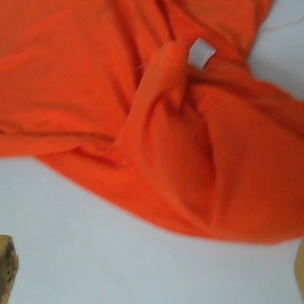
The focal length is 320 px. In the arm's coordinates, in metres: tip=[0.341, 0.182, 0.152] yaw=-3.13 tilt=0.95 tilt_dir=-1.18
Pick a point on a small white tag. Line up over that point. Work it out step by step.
Small white tag: pixel (200, 53)
Where the gripper would land: (251, 261)
Gap right in the image ≈ -0.017 m
Gap up in the image ≈ 0.152 m
Image right, in the arm's axes = (cos(yaw), sin(yaw)) = (cos(-3.13), sin(-3.13)) = (-1.000, -0.012)
Image up, in the arm's axes = (-sin(yaw), cos(yaw)) = (0.012, -1.000)
Move = gap right * image right + gap up * image up = -0.017 * (-1.000, -0.012) + 0.152 * (0.012, -1.000) = (0.019, -0.152) m
New position = tip + move = (0.341, 0.182) + (0.019, -0.152) = (0.360, 0.030) m
Distance to move = sqrt(0.019^2 + (-0.152)^2) = 0.153 m
Lined up before the move (within 0.02 m)? 0.153 >= 0.02, so no
